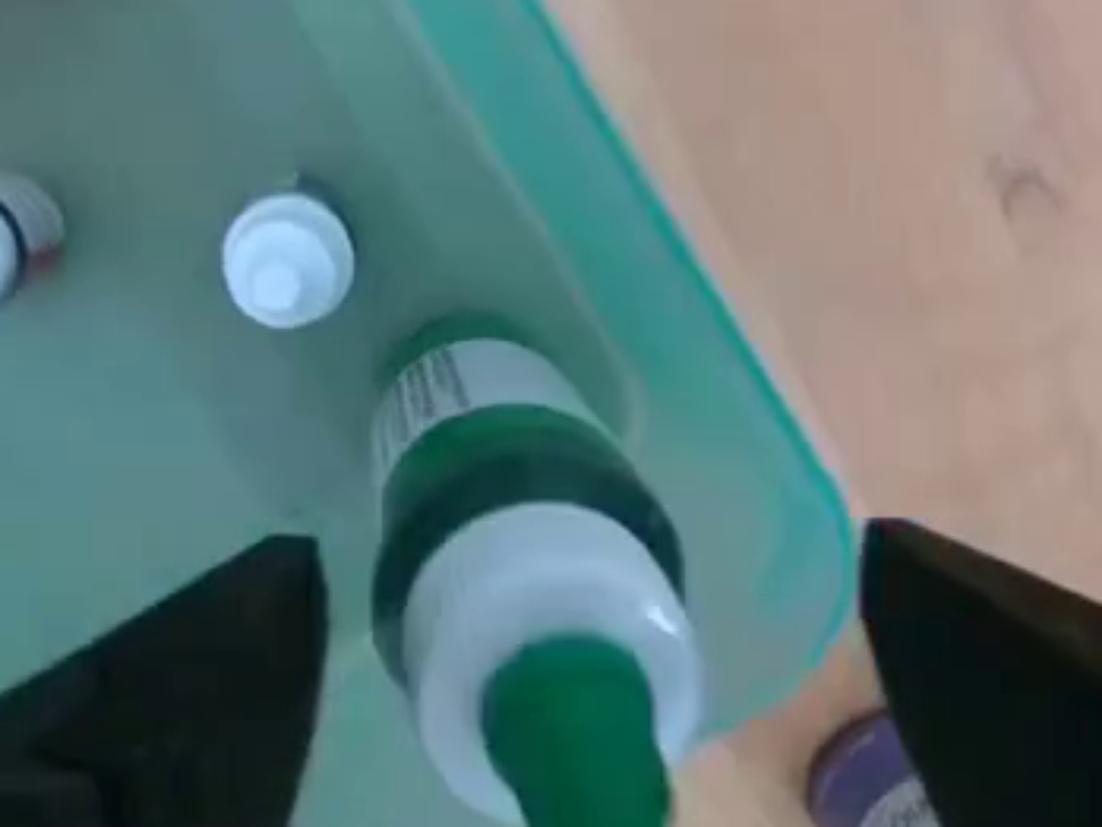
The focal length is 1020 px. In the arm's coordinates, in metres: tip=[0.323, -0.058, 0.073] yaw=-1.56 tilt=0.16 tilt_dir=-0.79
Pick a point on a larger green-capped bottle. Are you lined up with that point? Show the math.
Larger green-capped bottle: pixel (528, 553)
Spot straight below the gripper: (599, 555)
Offset right in the picture ≈ -0.010 m
Offset up in the picture ≈ 0.007 m
Picture right, in the arm's axes = (cos(yaw), sin(yaw)) = (cos(-1.56), sin(-1.56)) = (0.011, -1.000)
Picture up, in the arm's axes = (-sin(yaw), cos(yaw)) = (1.000, 0.011)
Move = offset right × picture right + offset up × picture up = -0.010 × (0.011, -1.000) + 0.007 × (1.000, 0.011) = (0.007, 0.010) m
Goal = tip + move = (0.323, -0.058) + (0.007, 0.010) = (0.330, -0.048) m
Length of the move = √(0.007² + 0.010²) = 0.012 m
Lined up (within 0.02 m)? 0.012 < 0.02, so yes
